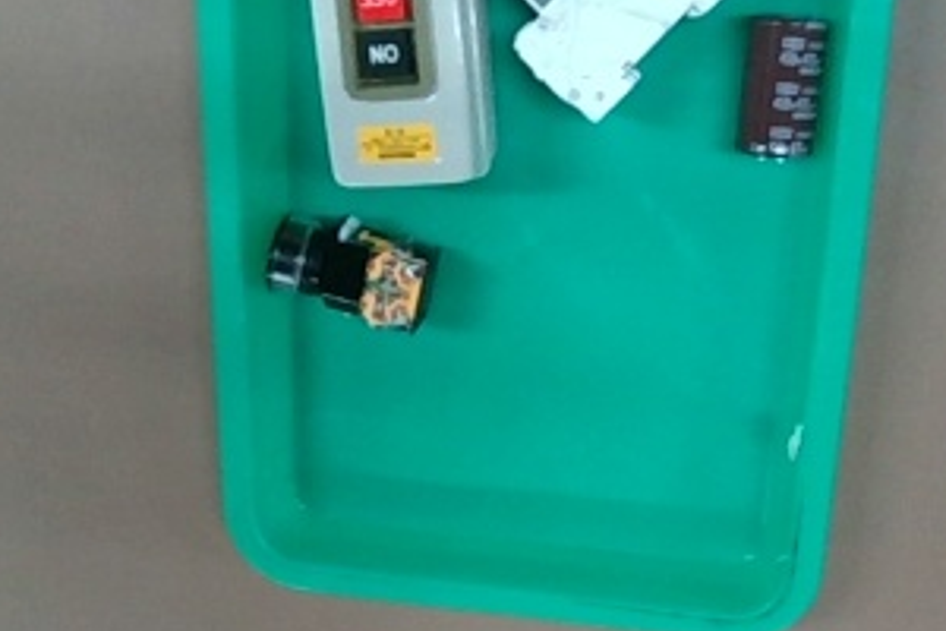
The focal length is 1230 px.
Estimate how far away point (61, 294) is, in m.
0.563
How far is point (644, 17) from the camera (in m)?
0.440
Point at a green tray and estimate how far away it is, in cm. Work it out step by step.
Location: (597, 443)
Edge pixels: (211, 209), (866, 224)
Size in pixels = √((866 - 211)² + (224 - 209)²) = 655 px
Physical size ≈ 25.9 cm
Depth = focal length × physical size / size in pixels = 1230 × 25.9 / 655 = 48.6 cm
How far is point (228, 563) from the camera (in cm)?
59.5
